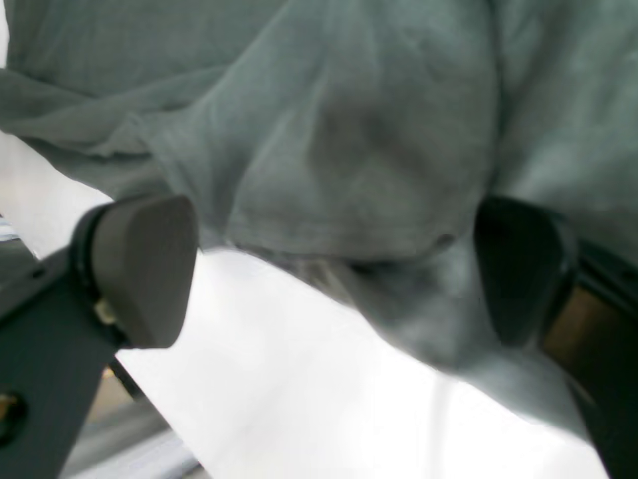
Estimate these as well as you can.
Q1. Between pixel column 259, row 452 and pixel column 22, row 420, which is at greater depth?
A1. I'd go with pixel column 259, row 452.

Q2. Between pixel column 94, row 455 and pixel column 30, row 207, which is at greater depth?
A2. I'd go with pixel column 30, row 207.

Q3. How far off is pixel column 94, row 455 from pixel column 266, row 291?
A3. Best guess: 0.230 m.

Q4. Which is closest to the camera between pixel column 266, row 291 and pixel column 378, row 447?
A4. Pixel column 378, row 447 is nearer the lens.

